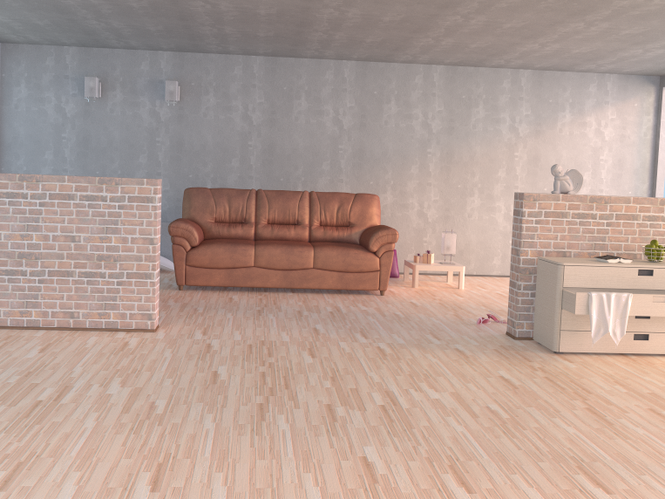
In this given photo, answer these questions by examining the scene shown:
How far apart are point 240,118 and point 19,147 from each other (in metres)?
2.51

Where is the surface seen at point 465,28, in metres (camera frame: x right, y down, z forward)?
(1.18, -1.95, 6.80)

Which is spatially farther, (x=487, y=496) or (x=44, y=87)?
(x=44, y=87)

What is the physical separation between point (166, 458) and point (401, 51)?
603 cm

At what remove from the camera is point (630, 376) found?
184 inches

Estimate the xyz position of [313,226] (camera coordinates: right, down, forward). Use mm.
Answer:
(-198, -238, 7959)

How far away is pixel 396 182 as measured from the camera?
910 cm

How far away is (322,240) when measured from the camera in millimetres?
7921

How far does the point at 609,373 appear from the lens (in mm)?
4704

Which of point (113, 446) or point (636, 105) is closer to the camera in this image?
point (113, 446)

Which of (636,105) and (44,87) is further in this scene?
(636,105)

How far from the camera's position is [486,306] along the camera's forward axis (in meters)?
7.06

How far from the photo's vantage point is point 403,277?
858 cm

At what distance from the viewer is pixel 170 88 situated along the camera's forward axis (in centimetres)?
857

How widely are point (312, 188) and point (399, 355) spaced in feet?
14.2

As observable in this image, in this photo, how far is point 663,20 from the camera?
6214 millimetres

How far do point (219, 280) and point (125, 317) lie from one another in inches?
78.2

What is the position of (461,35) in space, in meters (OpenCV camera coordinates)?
(1.19, -1.98, 7.13)

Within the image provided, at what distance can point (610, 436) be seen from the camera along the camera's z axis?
3.52m

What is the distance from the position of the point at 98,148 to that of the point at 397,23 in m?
3.90

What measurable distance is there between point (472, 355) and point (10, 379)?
278 cm

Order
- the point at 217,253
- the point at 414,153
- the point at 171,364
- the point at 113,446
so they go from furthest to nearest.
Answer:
the point at 414,153 → the point at 217,253 → the point at 171,364 → the point at 113,446

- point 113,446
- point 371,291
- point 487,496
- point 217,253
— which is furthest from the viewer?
point 371,291
